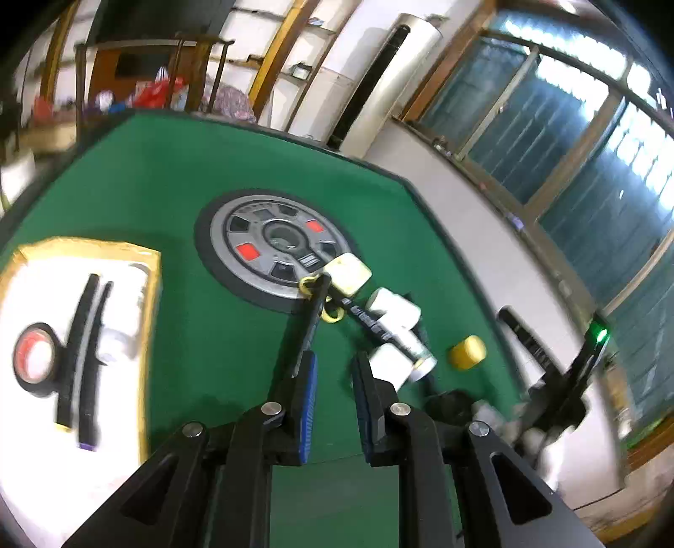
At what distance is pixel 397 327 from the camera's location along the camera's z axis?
0.897 ft

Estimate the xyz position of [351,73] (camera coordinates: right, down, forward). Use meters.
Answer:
(0.158, -1.842, 1.624)

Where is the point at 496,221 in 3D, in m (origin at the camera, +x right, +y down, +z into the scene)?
(0.811, -0.342, 1.068)

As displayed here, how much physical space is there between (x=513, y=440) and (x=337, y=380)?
219 millimetres

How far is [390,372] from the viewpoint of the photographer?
22.9 centimetres

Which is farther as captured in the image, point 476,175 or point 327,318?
point 476,175

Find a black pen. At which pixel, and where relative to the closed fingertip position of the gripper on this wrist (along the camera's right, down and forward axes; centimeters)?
[310,325], offset (-2.1, -0.2, 11.1)

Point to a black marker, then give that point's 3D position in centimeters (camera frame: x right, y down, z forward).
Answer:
(371, 325), at (4.0, 3.6, 26.5)

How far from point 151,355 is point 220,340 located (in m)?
0.064

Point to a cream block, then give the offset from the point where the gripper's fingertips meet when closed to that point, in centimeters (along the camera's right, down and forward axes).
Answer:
(348, 272), offset (1.8, -5.7, 18.0)

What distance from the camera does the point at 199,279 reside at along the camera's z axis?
0.234 m

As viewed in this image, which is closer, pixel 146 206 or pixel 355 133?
pixel 146 206

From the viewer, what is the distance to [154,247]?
227mm

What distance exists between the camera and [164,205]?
27.0 centimetres

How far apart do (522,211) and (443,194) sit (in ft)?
1.626

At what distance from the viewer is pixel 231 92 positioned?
4.472 feet

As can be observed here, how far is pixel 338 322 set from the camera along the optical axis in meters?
0.282

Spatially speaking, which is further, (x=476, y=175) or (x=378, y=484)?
(x=476, y=175)

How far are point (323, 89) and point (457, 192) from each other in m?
1.452

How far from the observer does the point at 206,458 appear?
0.181 feet
